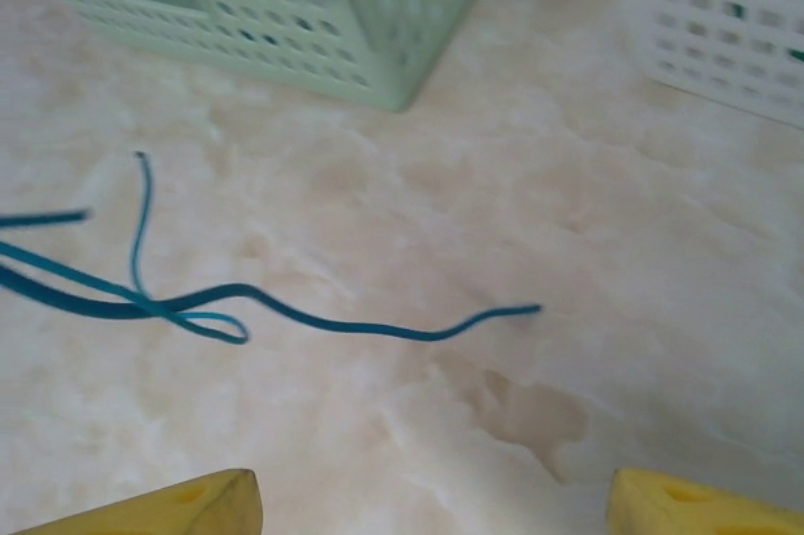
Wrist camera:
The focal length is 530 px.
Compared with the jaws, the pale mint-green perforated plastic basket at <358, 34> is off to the left.
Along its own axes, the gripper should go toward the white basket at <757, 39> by 98 mm to the right and 73 mm up.
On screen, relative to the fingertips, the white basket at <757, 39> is higher.
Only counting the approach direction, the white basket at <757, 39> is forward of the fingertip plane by 108 mm.
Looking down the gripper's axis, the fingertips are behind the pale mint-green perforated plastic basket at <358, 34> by 160 mm.
